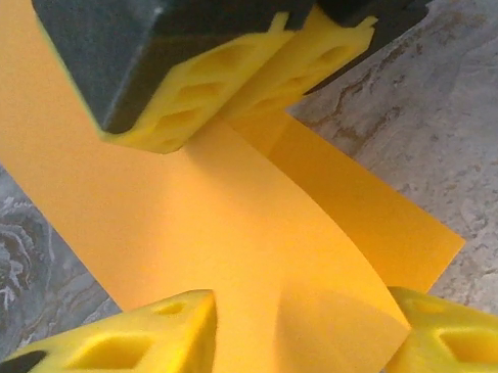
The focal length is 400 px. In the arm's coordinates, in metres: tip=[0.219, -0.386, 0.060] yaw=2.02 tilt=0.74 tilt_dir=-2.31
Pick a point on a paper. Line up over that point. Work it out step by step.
Paper: at (205, 216)
Spot straight below the gripper: (296, 310)
Error right in the picture ≈ -0.025 m
Error up in the picture ≈ 0.023 m
Picture right, in the arm's axes = (cos(yaw), sin(yaw)) = (cos(2.02), sin(2.02)) = (-0.434, 0.901)
Picture up, in the arm's axes = (-sin(yaw), cos(yaw)) = (-0.901, -0.434)
Move = error right * picture right + error up * picture up = -0.025 * (-0.434, 0.901) + 0.023 * (-0.901, -0.434) = (-0.010, -0.033) m
Target = tip + move = (0.219, -0.386) + (-0.010, -0.033) = (0.209, -0.419) m
Length of the move = sqrt((-0.010)^2 + (-0.033)^2) = 0.034 m
Lined up before the move (within 0.02 m)? 0.034 >= 0.02, so no
